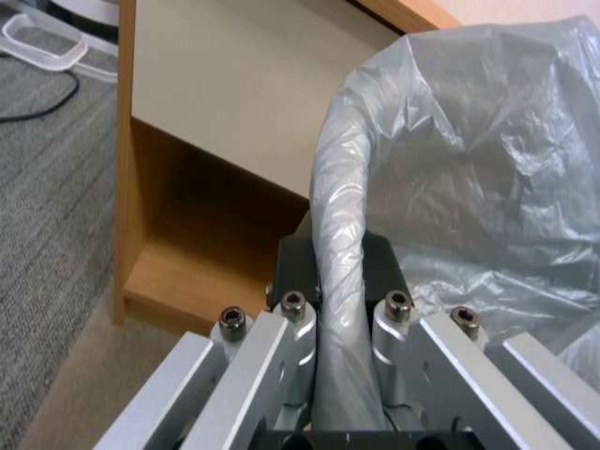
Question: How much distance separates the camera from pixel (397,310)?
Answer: About 8.6 centimetres.

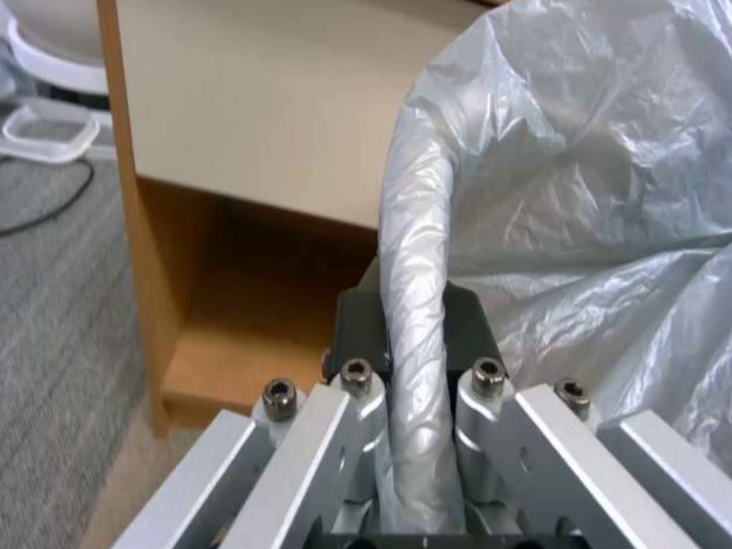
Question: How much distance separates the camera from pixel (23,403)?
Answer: About 44.7 centimetres.

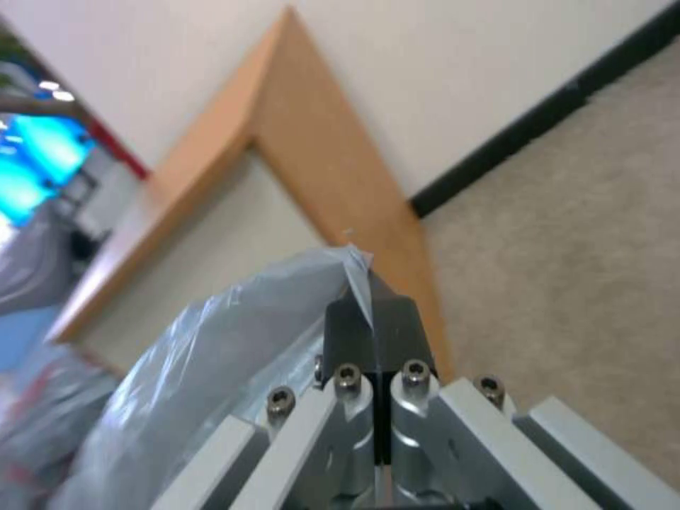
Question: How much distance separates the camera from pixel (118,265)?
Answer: About 39.4 centimetres.

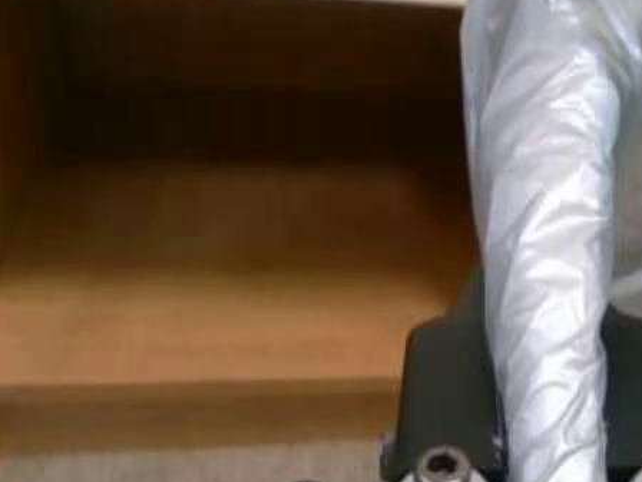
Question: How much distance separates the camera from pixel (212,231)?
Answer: About 56.5 centimetres.

